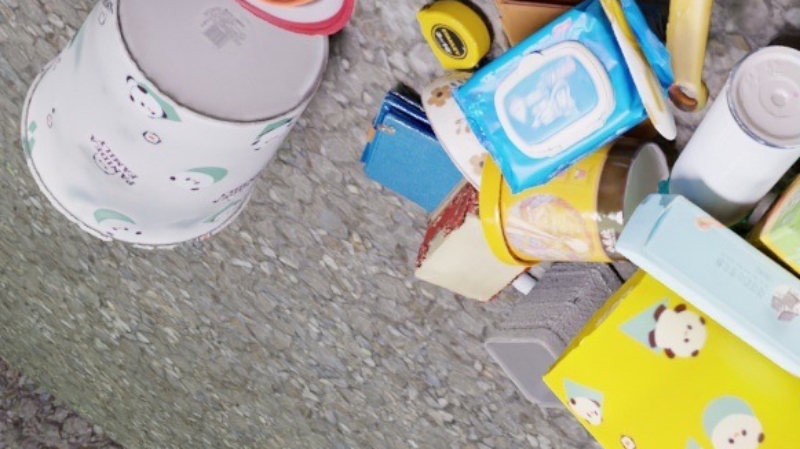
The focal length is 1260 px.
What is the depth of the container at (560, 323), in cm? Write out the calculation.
Opposite edges: (606, 263), (536, 405)
True size ≈ 14.6 cm
Apparent size = sqrt((606 - 536)^2 + (405 - 263)^2) = 158 px
Depth = focal length * true size / apparent size = 1260 * 14.6 / 158 = 116.4 cm
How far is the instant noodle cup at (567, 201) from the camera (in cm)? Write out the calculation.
Opposite edges: (478, 207), (667, 178)
True size ≈ 14.7 cm
Apparent size = sqrt((667 - 478)^2 + (207 - 178)^2) = 191 px
Depth = focal length * true size / apparent size = 1260 * 14.7 / 191 = 97.0 cm
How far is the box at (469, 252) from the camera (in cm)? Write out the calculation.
Opposite edges: (437, 206), (495, 297)
True size ≈ 9.8 cm
Apparent size = sqrt((495 - 437)^2 + (297 - 206)^2) = 108 px
Depth = focal length * true size / apparent size = 1260 * 9.8 / 108 = 114.3 cm
